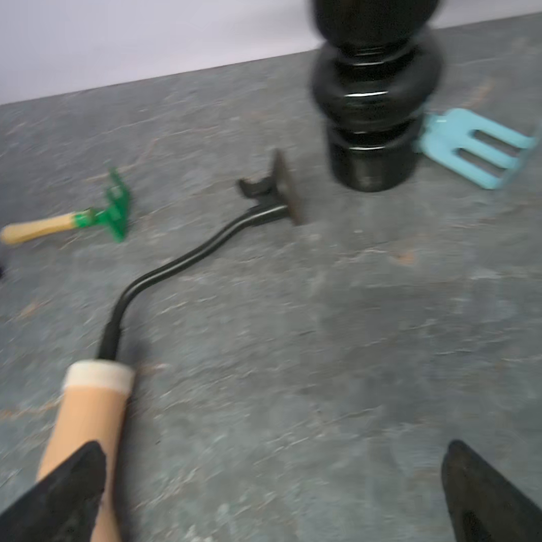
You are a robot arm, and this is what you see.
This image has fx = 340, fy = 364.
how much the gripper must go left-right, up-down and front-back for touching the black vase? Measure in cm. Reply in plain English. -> In the tool frame, the black vase is offset from the fingertips by 7.4 cm right, 10.2 cm up and 20.8 cm forward.
